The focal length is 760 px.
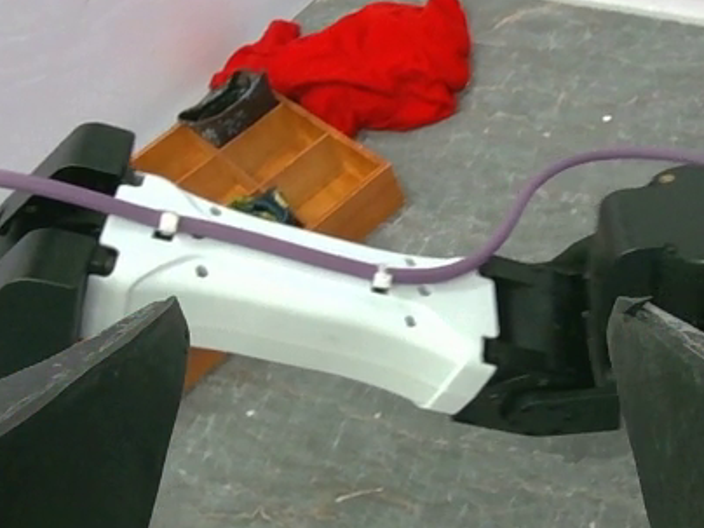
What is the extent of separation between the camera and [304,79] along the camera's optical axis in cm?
78.7

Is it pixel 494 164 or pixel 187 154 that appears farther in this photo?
pixel 187 154

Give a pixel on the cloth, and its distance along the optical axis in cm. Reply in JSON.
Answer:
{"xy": [375, 63], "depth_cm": 76.4}

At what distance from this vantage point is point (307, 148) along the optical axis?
699mm

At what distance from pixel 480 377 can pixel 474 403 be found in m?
0.021

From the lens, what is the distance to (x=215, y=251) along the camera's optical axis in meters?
0.321

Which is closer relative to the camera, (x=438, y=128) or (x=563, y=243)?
(x=563, y=243)

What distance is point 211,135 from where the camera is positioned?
2.466 ft

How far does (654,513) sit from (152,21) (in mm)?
908

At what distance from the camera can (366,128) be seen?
762mm

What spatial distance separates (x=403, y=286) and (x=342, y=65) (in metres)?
0.494

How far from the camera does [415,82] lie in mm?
737

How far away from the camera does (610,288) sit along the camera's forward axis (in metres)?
0.319

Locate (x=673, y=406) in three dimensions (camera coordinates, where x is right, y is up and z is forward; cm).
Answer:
(5.0, -2.2, 11.4)

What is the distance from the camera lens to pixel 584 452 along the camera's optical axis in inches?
18.98

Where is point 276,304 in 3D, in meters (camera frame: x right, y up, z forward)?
(-0.031, -0.016, 0.319)

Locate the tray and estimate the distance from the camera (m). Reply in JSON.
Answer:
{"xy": [305, 168], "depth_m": 0.708}

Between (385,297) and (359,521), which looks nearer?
(385,297)

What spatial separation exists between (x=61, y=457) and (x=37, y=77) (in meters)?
0.837
